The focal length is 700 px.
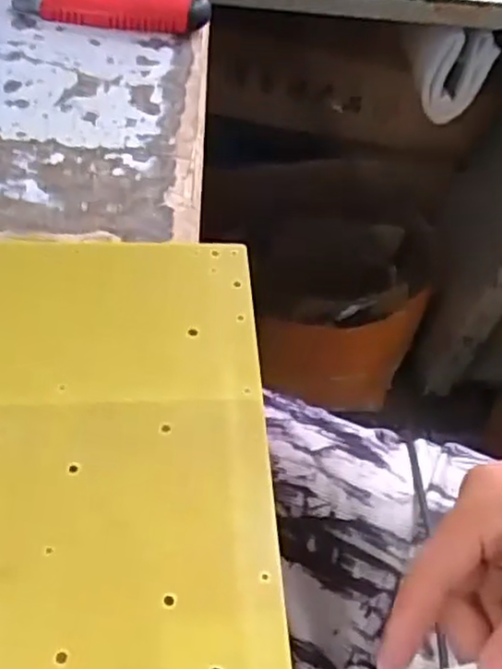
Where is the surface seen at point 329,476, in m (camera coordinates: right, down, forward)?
(0.053, 0.097, 0.477)

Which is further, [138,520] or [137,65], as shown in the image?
[137,65]

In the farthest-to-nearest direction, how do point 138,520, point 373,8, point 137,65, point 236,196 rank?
point 236,196
point 373,8
point 137,65
point 138,520

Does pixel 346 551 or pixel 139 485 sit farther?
pixel 346 551

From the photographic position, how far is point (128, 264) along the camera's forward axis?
1.314 ft

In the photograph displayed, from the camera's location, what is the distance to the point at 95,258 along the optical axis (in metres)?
0.399

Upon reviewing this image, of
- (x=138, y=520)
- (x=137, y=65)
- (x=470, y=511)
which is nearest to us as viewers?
(x=470, y=511)

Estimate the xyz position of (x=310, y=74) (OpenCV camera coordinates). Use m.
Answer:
(0.075, -0.328, 0.881)

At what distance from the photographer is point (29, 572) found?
11.63 inches

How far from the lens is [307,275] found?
118.1 cm

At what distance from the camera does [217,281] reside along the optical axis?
1.312 ft

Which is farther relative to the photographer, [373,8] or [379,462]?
[373,8]

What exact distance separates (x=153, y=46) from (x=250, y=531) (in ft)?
1.220

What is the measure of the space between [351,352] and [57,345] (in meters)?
0.859

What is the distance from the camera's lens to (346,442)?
49.7cm

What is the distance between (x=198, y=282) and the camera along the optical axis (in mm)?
398

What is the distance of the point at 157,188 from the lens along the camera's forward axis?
0.437 meters

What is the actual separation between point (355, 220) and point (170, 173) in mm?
701

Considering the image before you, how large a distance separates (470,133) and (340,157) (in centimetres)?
18.1

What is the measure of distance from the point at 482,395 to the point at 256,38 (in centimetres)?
73.0

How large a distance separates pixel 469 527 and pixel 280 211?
868 millimetres

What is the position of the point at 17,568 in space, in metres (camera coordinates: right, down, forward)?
(-0.100, 0.100, 0.296)

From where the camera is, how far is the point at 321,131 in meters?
0.973
